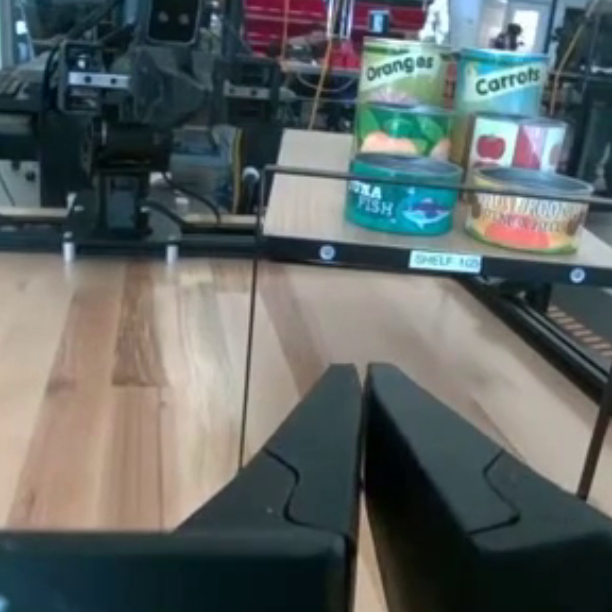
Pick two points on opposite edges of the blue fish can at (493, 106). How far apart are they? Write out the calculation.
Real size ~ 6.3 cm
Opposite edges: (453, 104), (538, 110)
Apparent size = sqrt((538 - 453)**2 + (110 - 104)**2) = 85 px
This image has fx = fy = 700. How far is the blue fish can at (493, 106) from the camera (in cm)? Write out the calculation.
Distance = focal length * real size / apparent size = 700 * 6.3 / 85 = 51.9 cm
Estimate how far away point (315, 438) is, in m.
0.076
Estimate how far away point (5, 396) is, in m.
0.460
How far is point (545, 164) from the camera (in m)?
0.440
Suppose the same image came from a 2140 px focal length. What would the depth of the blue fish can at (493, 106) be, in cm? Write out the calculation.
Distance = focal length * real size / apparent size = 2140 * 6.3 / 85 = 158.6 cm
